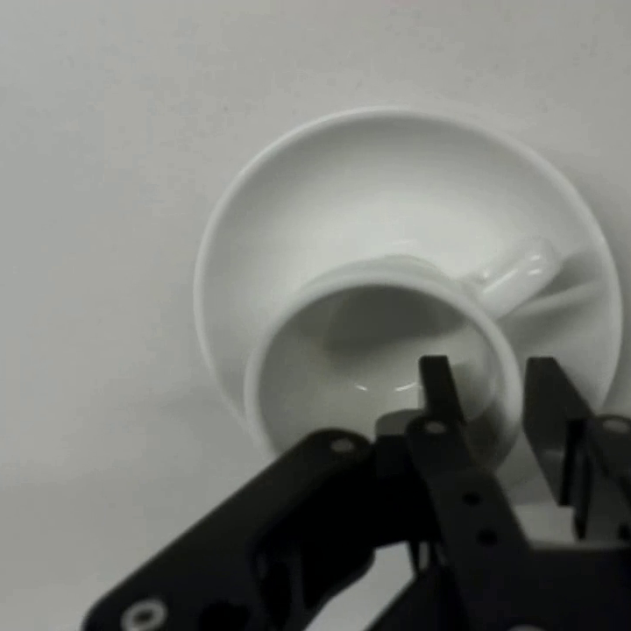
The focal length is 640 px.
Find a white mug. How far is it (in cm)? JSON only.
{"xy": [380, 312], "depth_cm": 19.8}
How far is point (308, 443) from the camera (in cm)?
12.1
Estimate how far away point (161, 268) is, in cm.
20.7
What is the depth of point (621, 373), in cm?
18.8
